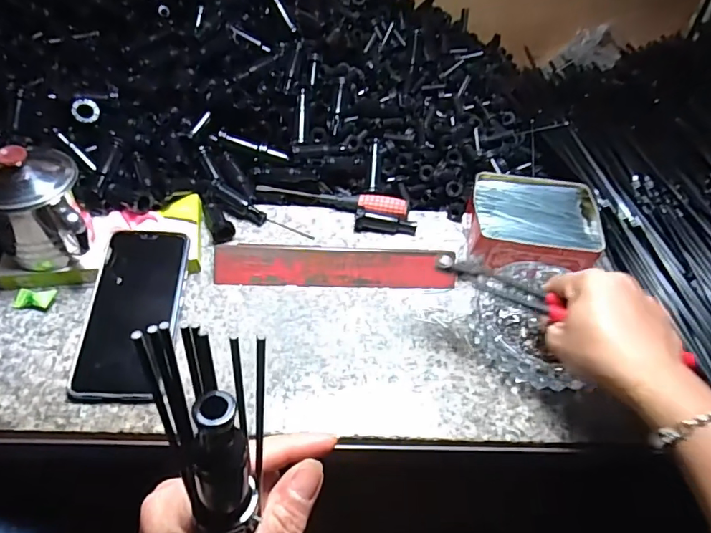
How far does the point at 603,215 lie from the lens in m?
0.518

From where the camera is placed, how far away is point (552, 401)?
0.426 metres

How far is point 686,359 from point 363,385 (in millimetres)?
241

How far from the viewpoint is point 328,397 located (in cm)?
41.5

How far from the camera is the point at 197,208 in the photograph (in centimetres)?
52.1

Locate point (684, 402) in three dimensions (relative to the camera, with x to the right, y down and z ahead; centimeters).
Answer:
(19.7, 8.2, 30.7)

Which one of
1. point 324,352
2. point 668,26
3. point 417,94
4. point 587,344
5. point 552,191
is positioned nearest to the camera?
point 587,344

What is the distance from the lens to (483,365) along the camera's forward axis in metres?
0.443

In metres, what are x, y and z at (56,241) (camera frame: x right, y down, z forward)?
(-0.268, -0.022, 0.443)

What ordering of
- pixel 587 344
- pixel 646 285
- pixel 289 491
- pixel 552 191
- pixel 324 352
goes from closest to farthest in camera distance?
1. pixel 289 491
2. pixel 587 344
3. pixel 324 352
4. pixel 646 285
5. pixel 552 191

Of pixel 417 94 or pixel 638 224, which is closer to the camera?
pixel 638 224

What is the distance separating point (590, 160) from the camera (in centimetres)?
55.5

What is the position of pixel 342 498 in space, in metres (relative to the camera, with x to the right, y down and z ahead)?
(-0.021, 0.387, 0.837)

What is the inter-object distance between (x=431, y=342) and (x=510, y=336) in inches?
2.75

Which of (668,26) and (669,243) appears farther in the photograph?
(668,26)

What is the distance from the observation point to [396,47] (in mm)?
687

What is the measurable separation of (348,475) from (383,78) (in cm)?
62.5

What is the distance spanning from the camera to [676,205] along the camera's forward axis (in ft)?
1.702

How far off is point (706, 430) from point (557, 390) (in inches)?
5.27

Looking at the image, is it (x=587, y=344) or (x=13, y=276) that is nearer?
(x=587, y=344)

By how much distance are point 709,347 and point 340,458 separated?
1.902 feet

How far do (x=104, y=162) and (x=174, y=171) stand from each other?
0.070m

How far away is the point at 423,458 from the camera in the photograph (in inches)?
33.38
